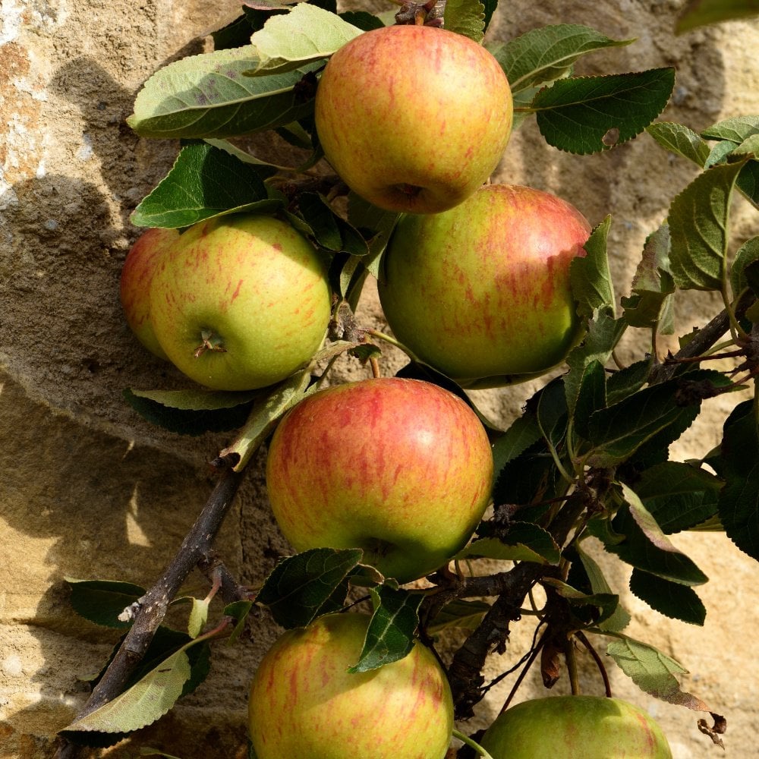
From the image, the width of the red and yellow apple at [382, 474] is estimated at 7.3 cm.
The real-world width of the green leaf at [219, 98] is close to 2.9 cm.
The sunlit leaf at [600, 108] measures 2.6 cm across.
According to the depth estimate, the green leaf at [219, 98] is 50.8 cm from the camera.
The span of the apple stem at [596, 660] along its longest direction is 2.7 cm.
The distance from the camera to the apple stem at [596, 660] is 55.1 cm.
